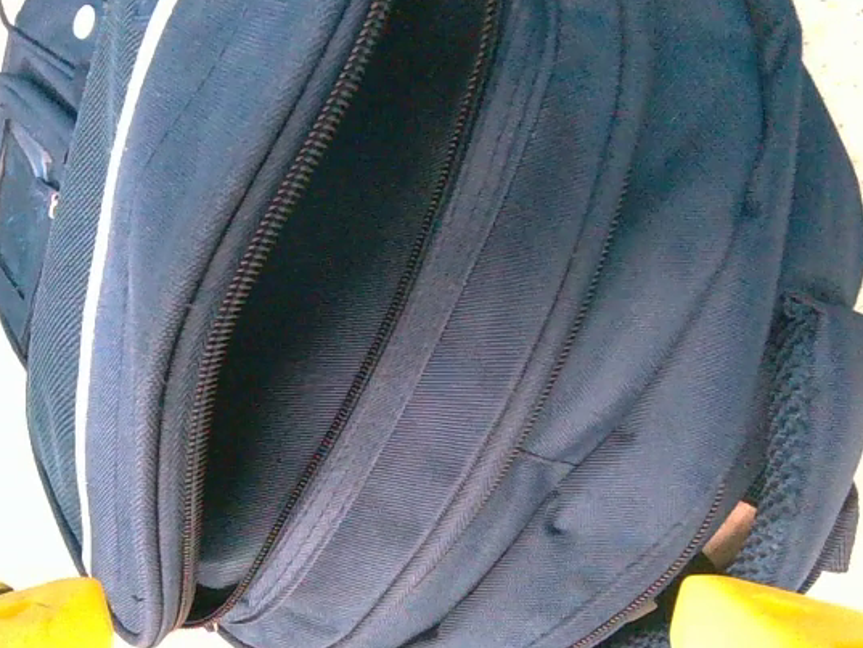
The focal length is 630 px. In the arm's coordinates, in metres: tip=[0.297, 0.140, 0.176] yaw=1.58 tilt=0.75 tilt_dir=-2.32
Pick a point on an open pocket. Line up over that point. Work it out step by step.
Open pocket: pixel (331, 270)
Spot straight below the gripper: (566, 518)
Gap right in the image ≈ -0.032 m
Gap up in the image ≈ 0.058 m
Image right, in the arm's axes = (cos(yaw), sin(yaw)) = (cos(1.58), sin(1.58)) = (-0.009, 1.000)
Image up, in the arm's axes = (-sin(yaw), cos(yaw)) = (-1.000, -0.009)
Move = gap right × image right + gap up × image up = -0.032 × (-0.009, 1.000) + 0.058 × (-1.000, -0.009) = (-0.058, -0.033) m
Target = tip + move = (0.297, 0.140) + (-0.058, -0.033) = (0.239, 0.107) m
Distance to move = √((-0.058)² + (-0.033)²) = 0.067 m
Lined up to begin with (within 0.02 m)? 0.067 ≥ 0.02, so no
